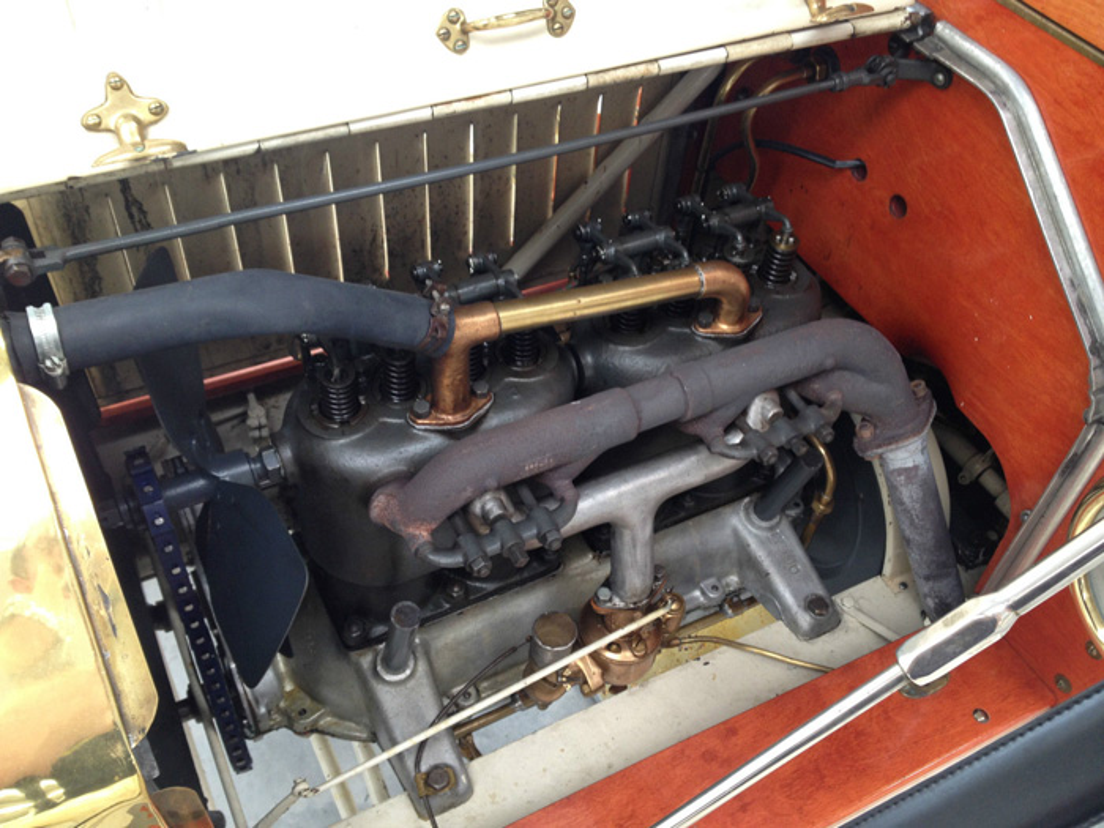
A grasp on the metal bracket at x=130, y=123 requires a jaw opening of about 7 cm.
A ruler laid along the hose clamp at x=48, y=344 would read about 6 cm.
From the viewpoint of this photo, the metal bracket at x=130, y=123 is 112 cm away.
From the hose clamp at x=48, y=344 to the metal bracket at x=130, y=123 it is 18 cm.
